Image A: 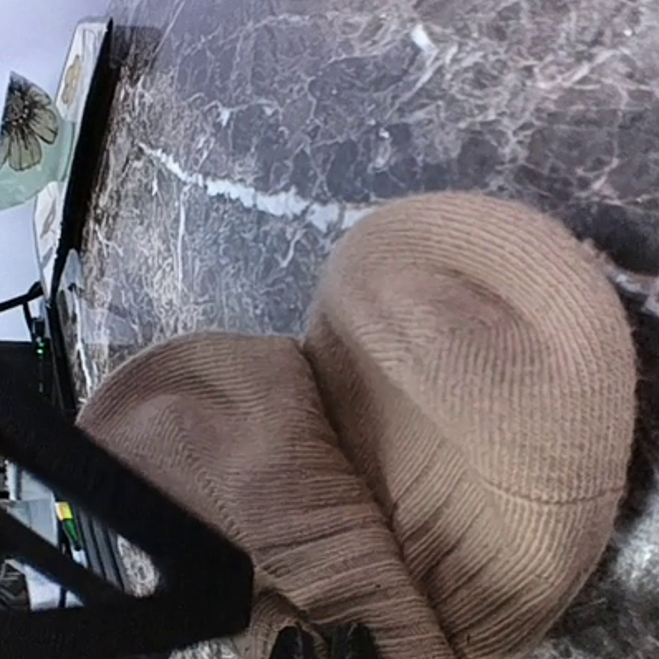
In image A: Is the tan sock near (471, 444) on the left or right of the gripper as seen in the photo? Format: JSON {"estimate": "right"}
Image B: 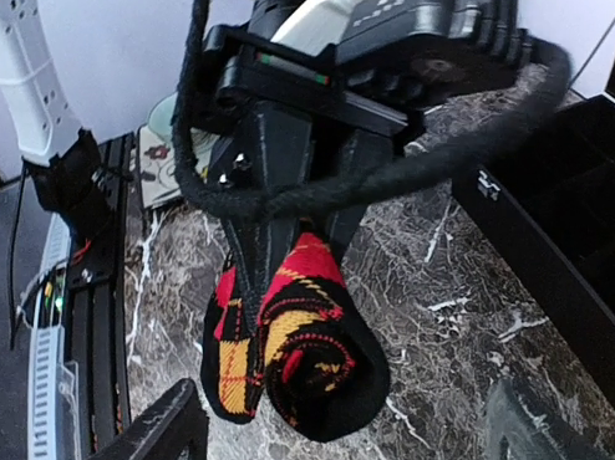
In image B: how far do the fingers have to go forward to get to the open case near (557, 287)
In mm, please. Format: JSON {"estimate_mm": 202}
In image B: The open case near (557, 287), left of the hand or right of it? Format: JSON {"estimate": "right"}
